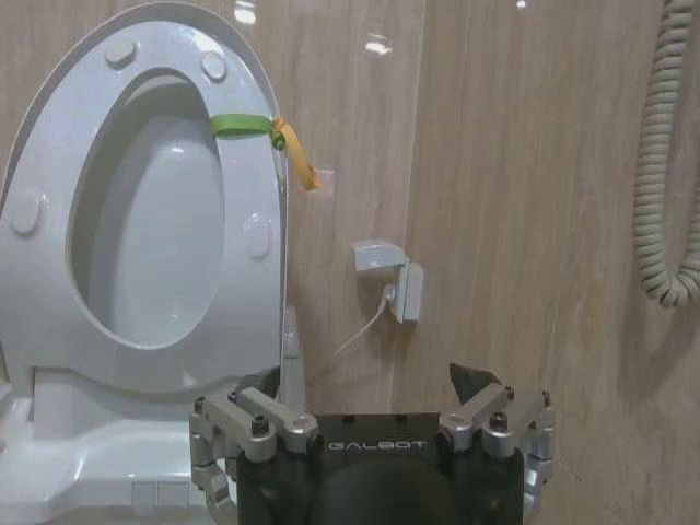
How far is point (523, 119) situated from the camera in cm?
48.5

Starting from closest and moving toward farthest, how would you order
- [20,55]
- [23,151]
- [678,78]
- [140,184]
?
1. [678,78]
2. [23,151]
3. [140,184]
4. [20,55]

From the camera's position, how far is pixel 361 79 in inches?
33.74

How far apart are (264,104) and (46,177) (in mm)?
293

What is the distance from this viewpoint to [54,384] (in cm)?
48.6

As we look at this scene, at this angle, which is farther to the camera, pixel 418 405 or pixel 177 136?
pixel 418 405

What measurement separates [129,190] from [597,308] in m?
0.63

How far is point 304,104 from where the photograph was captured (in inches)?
33.08

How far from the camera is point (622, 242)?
331mm

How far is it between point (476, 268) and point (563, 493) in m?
0.27

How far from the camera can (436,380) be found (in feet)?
2.27

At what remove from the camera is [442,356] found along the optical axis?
683mm

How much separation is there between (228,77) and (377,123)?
0.44 metres

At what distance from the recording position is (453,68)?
703mm

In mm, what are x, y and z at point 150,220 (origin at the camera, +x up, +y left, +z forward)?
(55, 316, 548)

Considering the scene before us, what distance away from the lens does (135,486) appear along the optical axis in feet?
1.59

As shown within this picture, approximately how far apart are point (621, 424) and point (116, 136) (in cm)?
65.9

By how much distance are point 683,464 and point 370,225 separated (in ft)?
2.25

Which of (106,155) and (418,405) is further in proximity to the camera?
(418,405)

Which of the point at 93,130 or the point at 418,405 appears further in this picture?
the point at 418,405

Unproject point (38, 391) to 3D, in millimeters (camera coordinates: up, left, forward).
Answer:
(-129, 436, 485)

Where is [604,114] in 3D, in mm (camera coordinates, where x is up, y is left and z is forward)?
(118, -259, 360)

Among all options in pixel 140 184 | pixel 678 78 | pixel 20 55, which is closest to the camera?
pixel 678 78
